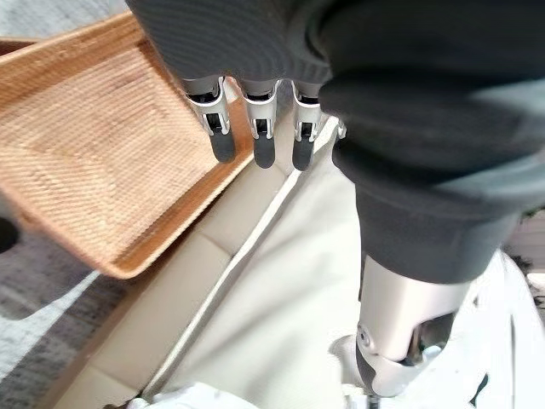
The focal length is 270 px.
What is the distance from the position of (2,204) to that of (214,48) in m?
0.596

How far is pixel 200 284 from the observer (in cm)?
41.2

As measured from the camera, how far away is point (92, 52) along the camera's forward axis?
1.332 ft

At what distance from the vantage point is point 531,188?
4.4 centimetres

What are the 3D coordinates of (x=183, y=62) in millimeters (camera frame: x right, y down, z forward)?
(-28, -47, 79)

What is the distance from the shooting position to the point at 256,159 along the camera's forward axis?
0.584 feet

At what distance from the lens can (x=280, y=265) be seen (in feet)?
1.298

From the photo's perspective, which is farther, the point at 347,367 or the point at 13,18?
the point at 13,18

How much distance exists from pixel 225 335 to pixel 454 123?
0.362m

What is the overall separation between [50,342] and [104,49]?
0.505m

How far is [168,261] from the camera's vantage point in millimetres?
421

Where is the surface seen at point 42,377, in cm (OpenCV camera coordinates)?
(-40.7, 27.2, 45.3)

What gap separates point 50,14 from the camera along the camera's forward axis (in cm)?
52.3

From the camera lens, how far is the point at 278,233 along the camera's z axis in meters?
0.452

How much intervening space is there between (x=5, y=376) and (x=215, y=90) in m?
0.606

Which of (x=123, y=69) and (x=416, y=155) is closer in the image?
(x=416, y=155)

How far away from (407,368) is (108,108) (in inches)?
22.01

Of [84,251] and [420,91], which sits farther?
[84,251]

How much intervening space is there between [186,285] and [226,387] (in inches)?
6.13

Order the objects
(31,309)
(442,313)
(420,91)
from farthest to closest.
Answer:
(31,309), (442,313), (420,91)

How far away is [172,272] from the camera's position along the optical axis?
40.8 cm

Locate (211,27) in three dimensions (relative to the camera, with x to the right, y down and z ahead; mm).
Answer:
(-16, -45, 63)

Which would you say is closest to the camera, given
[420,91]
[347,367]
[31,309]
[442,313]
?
[420,91]
